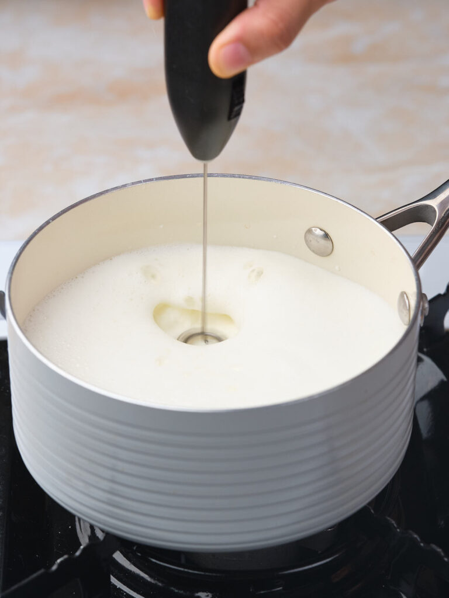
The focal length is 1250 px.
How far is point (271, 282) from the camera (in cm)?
67.0
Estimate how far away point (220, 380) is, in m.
0.566
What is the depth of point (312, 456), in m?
0.508
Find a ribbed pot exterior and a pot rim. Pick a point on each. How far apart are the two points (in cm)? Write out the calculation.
Ribbed pot exterior: at (213, 447), depth ~ 49.2 cm
Pot rim: at (190, 409), depth ~ 48.1 cm
Gap in the image plane ~ 1.8 cm
Depth gap = 49.2 - 48.1 = 1.1 cm
Distance = sqrt(gap in the image plane**2 + depth gap**2) = sqrt(1.8**2 + 1.1**2) = 2.1 cm
